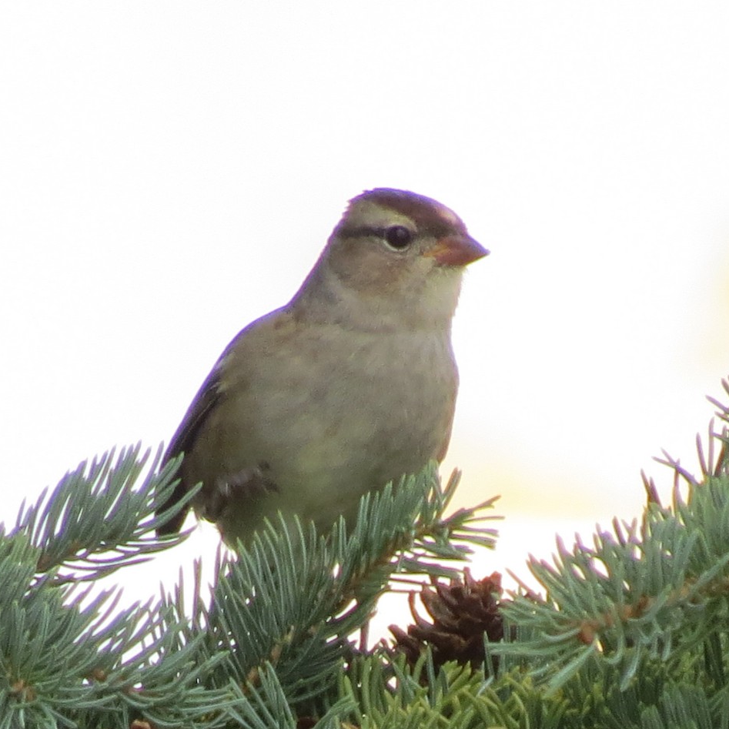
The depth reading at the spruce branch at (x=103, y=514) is 58.6 cm.
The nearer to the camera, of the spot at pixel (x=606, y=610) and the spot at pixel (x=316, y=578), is the spot at pixel (x=606, y=610).
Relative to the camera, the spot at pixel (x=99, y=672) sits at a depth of 55.9 cm.
